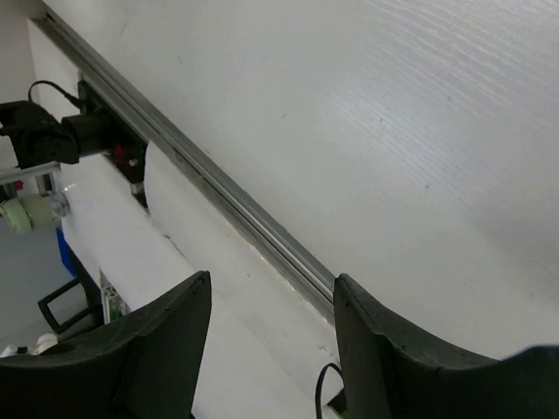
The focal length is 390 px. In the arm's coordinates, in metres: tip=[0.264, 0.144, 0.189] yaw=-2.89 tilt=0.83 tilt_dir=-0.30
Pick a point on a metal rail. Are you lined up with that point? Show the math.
Metal rail: at (295, 263)
Spot straight below the gripper: (453, 174)
Gap right in the image ≈ -0.147 m
Gap up in the image ≈ -0.136 m
Image right, in the arm's axes = (cos(yaw), sin(yaw)) = (cos(-2.89), sin(-2.89)) = (-0.969, -0.249)
Image up, in the arm's axes = (-sin(yaw), cos(yaw)) = (0.249, -0.969)
Move = gap right * image right + gap up * image up = -0.147 * (-0.969, -0.249) + (-0.136) * (0.249, -0.969) = (0.109, 0.168) m
Target = tip + move = (0.264, 0.144) + (0.109, 0.168) = (0.373, 0.312) m
Length of the move = sqrt(0.109^2 + 0.168^2) = 0.200 m
Lined up (within 0.02 m)? 0.200 >= 0.02, so no
